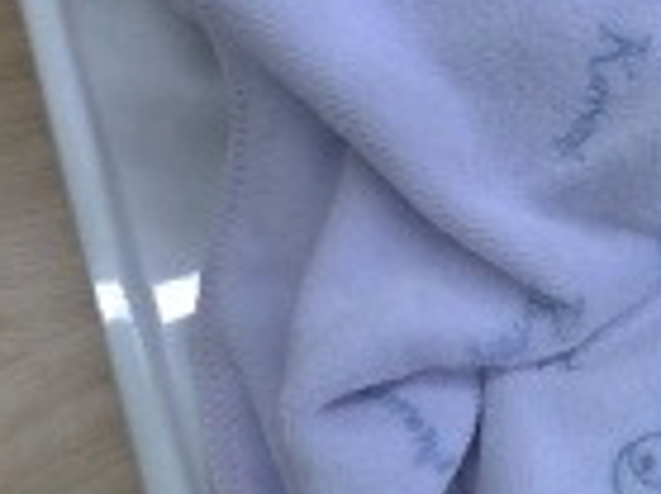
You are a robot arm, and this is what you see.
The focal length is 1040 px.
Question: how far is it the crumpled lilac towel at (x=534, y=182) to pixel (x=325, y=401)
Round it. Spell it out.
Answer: Five centimetres.

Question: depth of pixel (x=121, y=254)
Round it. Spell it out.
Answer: Fifteen centimetres.

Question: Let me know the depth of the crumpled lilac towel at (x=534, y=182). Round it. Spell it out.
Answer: Nineteen centimetres.

